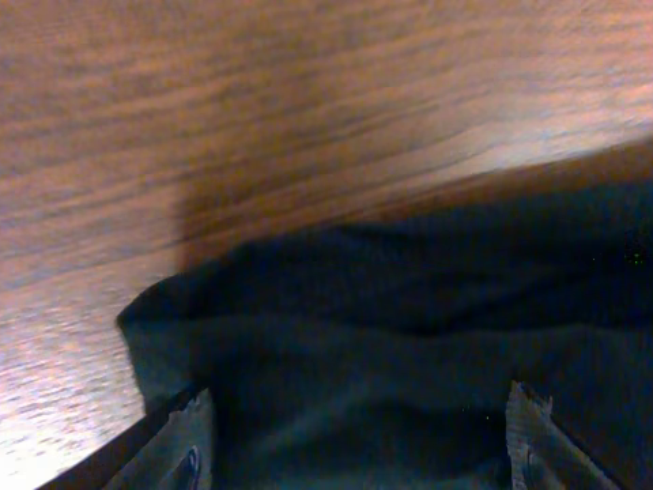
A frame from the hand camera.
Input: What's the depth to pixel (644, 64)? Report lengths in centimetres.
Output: Estimated at 14.8 centimetres.
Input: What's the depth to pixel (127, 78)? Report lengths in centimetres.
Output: Estimated at 11.9 centimetres.
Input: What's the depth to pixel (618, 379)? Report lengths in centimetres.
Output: Estimated at 13.7 centimetres.
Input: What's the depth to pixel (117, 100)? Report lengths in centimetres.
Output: Estimated at 11.9 centimetres.
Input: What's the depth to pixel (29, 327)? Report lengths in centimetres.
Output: Estimated at 12.9 centimetres.
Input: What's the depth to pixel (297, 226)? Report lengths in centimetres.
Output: Estimated at 13.6 centimetres.
